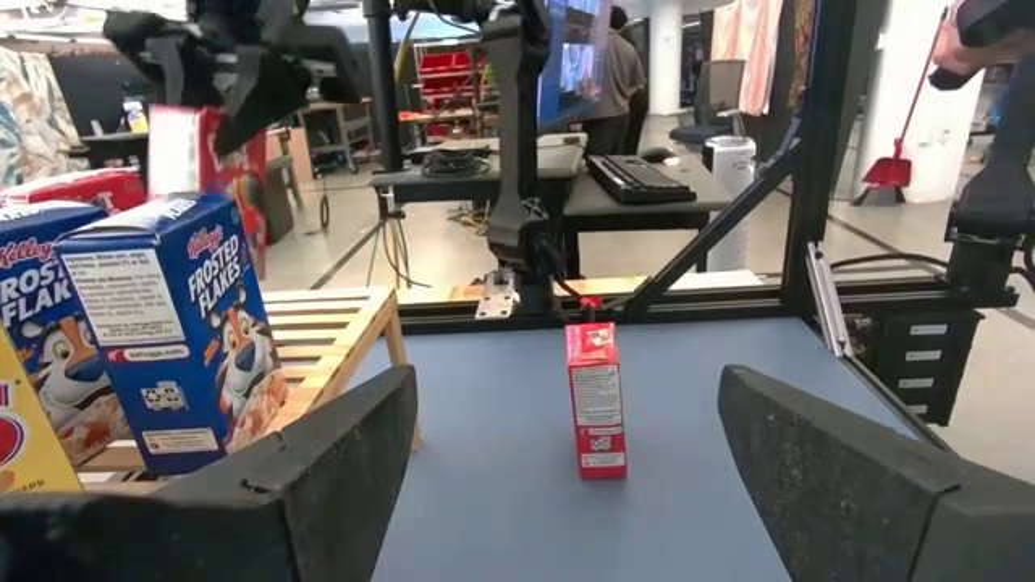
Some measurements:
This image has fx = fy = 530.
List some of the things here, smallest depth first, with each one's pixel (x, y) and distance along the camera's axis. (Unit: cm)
blue cereal box: [167, 290]; 21.1 cm
blue cereal box: [42, 319]; 24.5 cm
wooden slatted rack: [322, 337]; 38.3 cm
small red box: [594, 372]; 41.1 cm
black drawer unit: [922, 358]; 70.7 cm
black keyboard: [628, 178]; 116.5 cm
black computer mouse: [654, 154]; 146.8 cm
computer monitor: [94, 86]; 350.5 cm
red dustpan: [887, 180]; 354.1 cm
black office chair: [718, 88]; 479.8 cm

